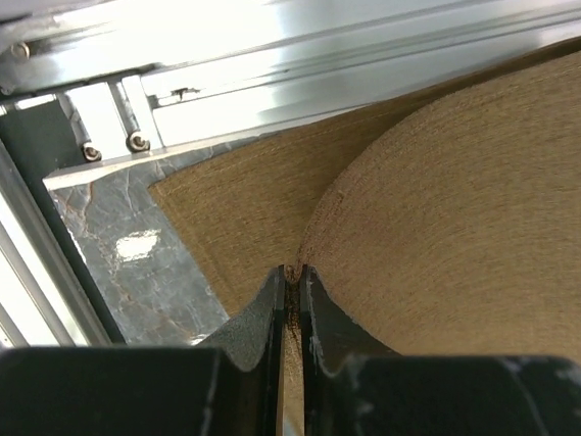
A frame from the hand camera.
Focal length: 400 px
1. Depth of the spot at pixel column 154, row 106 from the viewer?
approx. 222 mm
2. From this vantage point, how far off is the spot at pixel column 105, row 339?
approx. 273 mm
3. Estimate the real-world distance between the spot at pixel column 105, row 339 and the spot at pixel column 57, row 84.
approx. 165 mm
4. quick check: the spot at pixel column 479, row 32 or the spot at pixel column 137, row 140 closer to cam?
the spot at pixel column 479, row 32
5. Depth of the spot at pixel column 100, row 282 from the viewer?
approx. 252 mm
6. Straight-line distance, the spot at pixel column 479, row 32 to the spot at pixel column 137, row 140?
approx. 189 mm
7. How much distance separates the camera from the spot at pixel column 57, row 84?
approx. 218 mm
